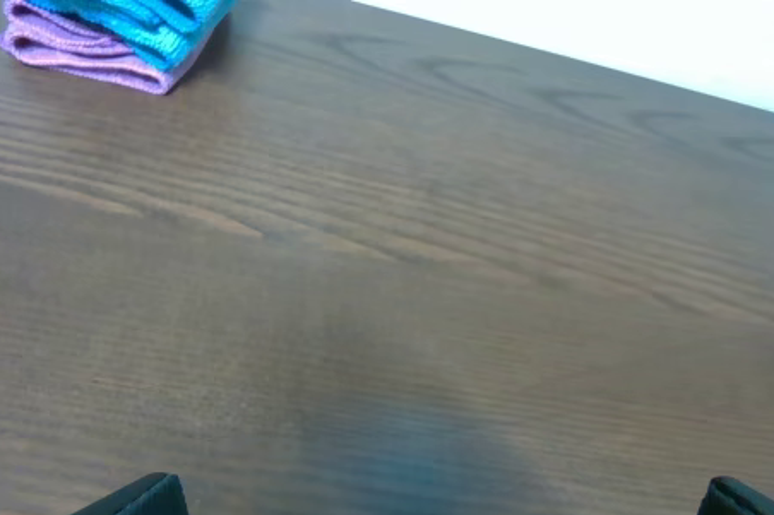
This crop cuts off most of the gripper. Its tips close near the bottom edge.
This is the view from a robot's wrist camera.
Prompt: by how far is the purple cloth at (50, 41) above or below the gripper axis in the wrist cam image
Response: Up: 71 millimetres.

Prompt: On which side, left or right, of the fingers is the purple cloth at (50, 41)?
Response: Left.

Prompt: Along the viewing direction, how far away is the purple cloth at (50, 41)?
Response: 341 millimetres.

